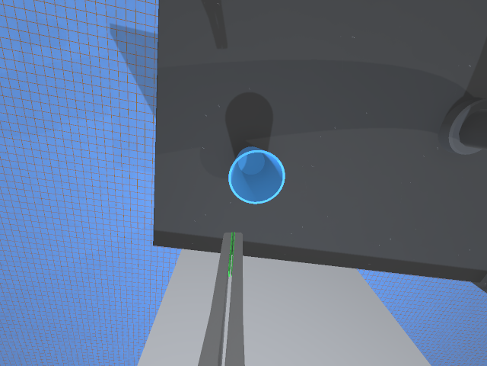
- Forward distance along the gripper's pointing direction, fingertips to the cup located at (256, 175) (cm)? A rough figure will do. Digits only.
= 19
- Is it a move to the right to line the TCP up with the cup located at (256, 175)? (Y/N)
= Y
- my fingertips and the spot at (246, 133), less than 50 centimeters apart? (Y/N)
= Y
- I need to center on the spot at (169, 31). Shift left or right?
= left
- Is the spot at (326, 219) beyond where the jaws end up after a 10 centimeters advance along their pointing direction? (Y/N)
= Y
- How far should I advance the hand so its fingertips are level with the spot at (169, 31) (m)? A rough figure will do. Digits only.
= 0.24
